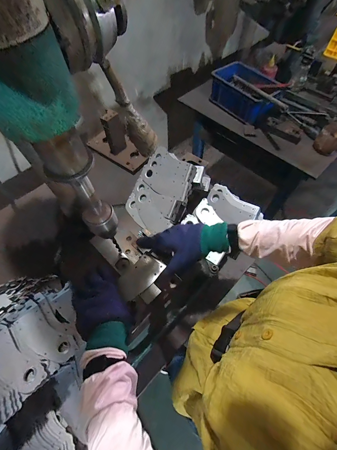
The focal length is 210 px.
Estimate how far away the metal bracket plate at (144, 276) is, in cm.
47.3
